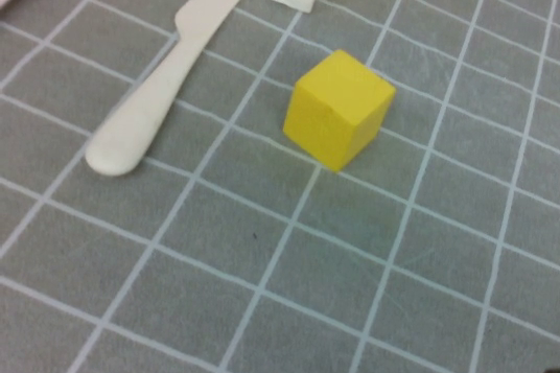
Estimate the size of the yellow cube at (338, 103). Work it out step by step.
Actual span ≈ 4.9 cm
Endpoints: (305, 150), (366, 67)
Span in pixels = √((366 - 305)² + (150 - 67)²) = 103 px
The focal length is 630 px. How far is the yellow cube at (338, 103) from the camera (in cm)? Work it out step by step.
Depth = focal length × actual span / span in pixels = 630 × 4.9 / 103 = 30.0 cm
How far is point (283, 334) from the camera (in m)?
0.26
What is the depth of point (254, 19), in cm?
35.4
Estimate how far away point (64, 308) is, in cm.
24.4
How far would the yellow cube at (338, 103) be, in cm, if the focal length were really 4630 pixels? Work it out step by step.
Depth = focal length × actual span / span in pixels = 4630 × 4.9 / 103 = 220.3 cm
